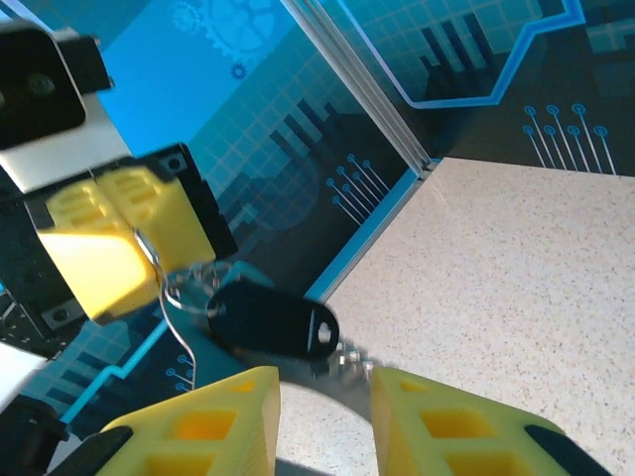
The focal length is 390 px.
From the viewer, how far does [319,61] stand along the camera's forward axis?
2.580 ft

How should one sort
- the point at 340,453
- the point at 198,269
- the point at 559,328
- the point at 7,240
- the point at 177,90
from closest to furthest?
the point at 198,269, the point at 7,240, the point at 559,328, the point at 340,453, the point at 177,90

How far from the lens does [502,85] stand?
0.579m

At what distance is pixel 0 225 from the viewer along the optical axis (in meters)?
0.159

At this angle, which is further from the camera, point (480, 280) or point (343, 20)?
point (343, 20)

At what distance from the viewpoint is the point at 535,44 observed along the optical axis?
1.593ft

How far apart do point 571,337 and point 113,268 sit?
1.707 ft

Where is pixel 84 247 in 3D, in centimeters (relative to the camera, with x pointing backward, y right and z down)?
(-12.3, -7.5, 0.2)

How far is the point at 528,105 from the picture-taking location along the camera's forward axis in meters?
0.577

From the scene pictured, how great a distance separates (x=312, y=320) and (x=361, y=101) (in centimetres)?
78.9

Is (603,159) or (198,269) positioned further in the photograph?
(603,159)

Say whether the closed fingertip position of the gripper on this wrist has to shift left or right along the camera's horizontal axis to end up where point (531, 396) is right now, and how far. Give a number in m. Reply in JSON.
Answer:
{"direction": "right", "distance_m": 0.252}

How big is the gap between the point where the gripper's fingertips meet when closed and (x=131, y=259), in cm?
7.3

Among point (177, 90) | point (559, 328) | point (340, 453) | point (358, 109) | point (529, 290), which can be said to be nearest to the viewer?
point (559, 328)

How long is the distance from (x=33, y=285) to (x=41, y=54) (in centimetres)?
9.7

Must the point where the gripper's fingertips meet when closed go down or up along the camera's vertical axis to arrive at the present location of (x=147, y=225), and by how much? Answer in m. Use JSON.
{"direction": "up", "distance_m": 0.040}

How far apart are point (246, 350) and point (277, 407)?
36 millimetres

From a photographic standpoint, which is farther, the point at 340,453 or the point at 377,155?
the point at 377,155

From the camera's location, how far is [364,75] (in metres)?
0.805

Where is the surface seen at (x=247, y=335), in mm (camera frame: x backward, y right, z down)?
(-124, -23, 30)

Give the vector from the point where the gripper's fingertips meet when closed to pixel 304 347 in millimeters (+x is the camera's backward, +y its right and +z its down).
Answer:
(-35, -6, 0)

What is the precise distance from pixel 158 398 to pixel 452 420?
89.6 centimetres

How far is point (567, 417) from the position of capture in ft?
1.386

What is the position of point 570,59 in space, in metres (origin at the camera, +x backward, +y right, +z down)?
(-0.471, 0.308, -0.223)

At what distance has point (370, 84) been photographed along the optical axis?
2.676 ft

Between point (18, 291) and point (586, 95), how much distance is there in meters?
0.614

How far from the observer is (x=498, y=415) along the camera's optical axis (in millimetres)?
66
